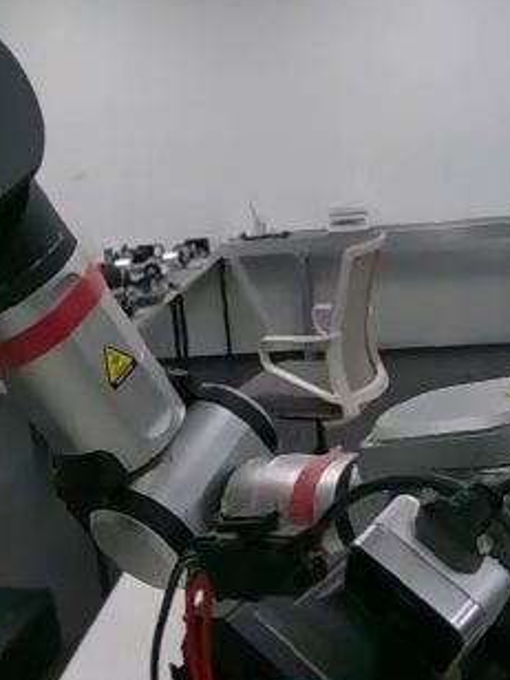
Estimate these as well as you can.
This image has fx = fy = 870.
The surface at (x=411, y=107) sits 5.00m from the camera.
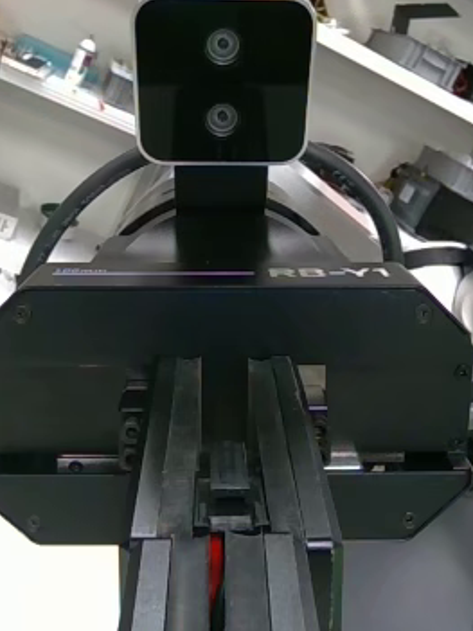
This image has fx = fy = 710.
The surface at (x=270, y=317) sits 0.15m from the camera.
